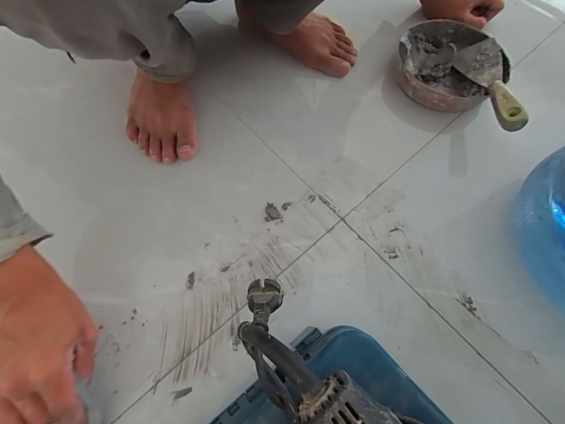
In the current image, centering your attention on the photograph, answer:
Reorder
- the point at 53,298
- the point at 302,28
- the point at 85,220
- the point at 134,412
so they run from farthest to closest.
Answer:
the point at 302,28 > the point at 85,220 > the point at 134,412 > the point at 53,298

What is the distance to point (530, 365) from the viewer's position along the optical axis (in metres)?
0.353

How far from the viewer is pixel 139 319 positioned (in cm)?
36.3

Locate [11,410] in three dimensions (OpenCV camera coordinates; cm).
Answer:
(-23.1, 16.9, 25.3)

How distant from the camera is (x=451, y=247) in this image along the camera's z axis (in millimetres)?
565

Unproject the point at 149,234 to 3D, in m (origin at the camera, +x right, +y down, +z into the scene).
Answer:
(-0.180, 0.030, 0.404)

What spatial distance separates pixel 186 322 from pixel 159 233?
0.123 meters

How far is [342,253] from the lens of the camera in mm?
399

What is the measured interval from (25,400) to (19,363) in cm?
3.5

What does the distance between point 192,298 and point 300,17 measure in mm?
406

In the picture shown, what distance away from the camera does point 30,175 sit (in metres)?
0.440

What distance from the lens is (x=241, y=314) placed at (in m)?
0.367

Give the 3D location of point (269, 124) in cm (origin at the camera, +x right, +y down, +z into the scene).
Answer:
(-2.0, -13.8, 47.4)

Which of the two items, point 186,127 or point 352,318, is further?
point 186,127

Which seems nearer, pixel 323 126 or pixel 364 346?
pixel 364 346

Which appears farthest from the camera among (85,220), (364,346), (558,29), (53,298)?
(558,29)

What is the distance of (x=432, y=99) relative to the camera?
47.6cm

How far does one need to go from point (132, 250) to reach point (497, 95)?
54.7cm

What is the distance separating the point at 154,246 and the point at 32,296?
14.3cm

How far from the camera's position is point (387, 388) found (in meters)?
0.236

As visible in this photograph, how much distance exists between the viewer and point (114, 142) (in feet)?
1.499

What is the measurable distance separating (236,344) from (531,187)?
0.417m
